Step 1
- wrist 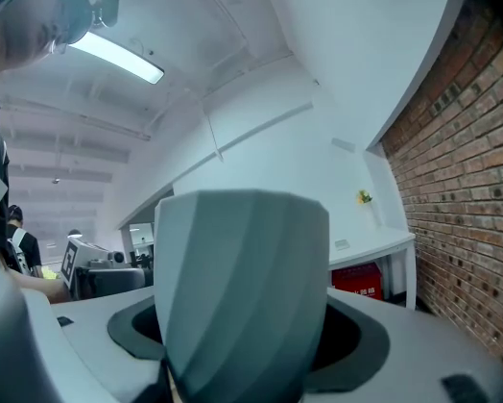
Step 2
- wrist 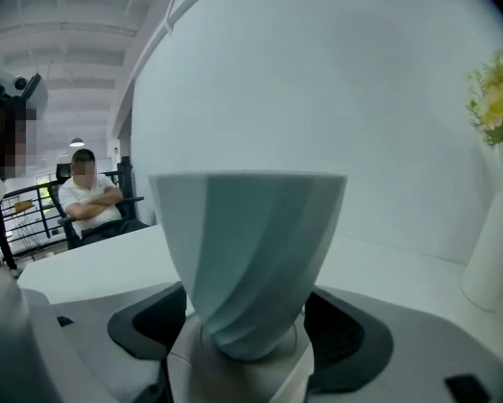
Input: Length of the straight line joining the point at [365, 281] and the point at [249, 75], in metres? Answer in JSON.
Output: {"value_m": 0.59}
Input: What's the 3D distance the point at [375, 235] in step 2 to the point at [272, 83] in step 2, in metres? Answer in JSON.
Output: {"value_m": 0.47}
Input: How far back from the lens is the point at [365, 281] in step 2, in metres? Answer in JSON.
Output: {"value_m": 0.17}
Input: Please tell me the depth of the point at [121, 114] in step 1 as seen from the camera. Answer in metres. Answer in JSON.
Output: {"value_m": 1.78}
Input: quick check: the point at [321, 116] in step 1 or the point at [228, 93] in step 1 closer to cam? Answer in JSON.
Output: {"value": "point at [321, 116] in step 1"}
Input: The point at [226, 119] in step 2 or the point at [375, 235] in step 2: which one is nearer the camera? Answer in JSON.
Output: {"value": "point at [375, 235] in step 2"}
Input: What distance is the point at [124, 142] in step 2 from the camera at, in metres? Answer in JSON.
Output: {"value_m": 3.61}
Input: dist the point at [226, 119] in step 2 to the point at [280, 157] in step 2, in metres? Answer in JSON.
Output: {"value_m": 0.25}
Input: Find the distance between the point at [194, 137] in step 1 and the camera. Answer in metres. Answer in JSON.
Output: {"value_m": 1.95}
